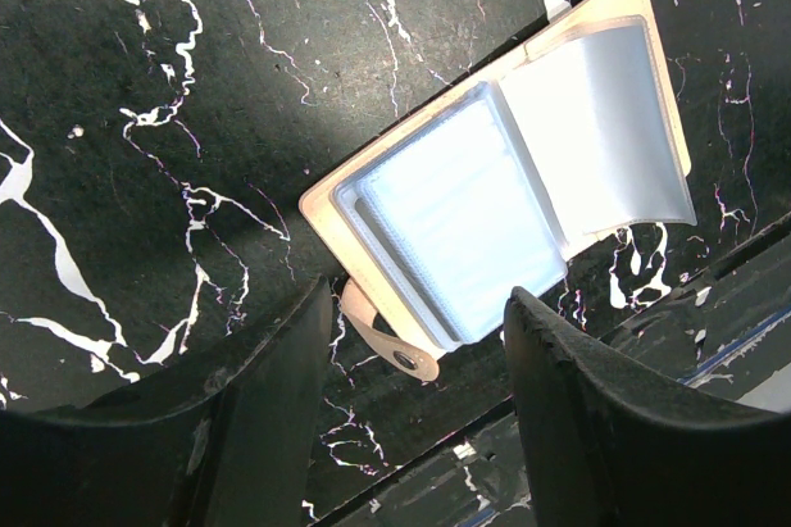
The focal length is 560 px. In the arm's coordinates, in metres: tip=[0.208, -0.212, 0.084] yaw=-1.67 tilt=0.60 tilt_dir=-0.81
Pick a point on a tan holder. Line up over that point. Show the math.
Tan holder: at (403, 354)
Spot straight below the gripper: (347, 211)
Offset right in the image ≈ 0.023 m
Offset up in the image ≈ -0.074 m
Image right, in the arm's axes = (cos(yaw), sin(yaw)) = (cos(-1.67), sin(-1.67)) = (-0.099, -0.995)
Image up, in the arm's axes = (-sin(yaw), cos(yaw)) = (0.995, -0.099)
Move = offset right * image right + offset up * image up = 0.023 * (-0.099, -0.995) + (-0.074) * (0.995, -0.099) = (-0.076, -0.016) m
New position = tip + move = (0.208, -0.212) + (-0.076, -0.016) = (0.132, -0.228) m
Distance to move = sqrt((-0.076)^2 + (-0.016)^2) = 0.078 m
Lined up before moving (within 0.02 m)? 0.078 >= 0.02, so no
